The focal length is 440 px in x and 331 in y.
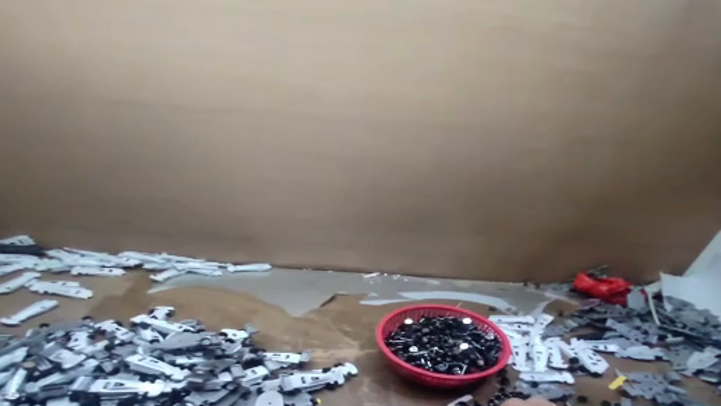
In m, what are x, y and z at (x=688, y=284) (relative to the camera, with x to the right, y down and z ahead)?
(0.489, 0.151, 0.613)

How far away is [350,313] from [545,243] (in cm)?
32.0

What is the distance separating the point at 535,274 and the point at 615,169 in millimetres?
216

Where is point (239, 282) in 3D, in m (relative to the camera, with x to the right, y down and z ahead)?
(-0.167, 0.143, 0.602)

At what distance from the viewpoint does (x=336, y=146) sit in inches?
22.01

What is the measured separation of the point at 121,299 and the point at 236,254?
170mm

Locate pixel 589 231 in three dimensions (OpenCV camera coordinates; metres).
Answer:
(0.327, 0.050, 0.625)

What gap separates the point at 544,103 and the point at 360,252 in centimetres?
32.6

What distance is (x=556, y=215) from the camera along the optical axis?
612 mm

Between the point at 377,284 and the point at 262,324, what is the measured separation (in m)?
0.194

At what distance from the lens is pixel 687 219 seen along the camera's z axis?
613 millimetres

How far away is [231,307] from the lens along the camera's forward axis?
529 mm

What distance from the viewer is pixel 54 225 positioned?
0.641m

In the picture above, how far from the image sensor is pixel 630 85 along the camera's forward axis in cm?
53.8

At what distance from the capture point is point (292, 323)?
500 mm

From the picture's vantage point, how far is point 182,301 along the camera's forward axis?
0.539 meters

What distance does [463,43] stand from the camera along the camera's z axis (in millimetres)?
507
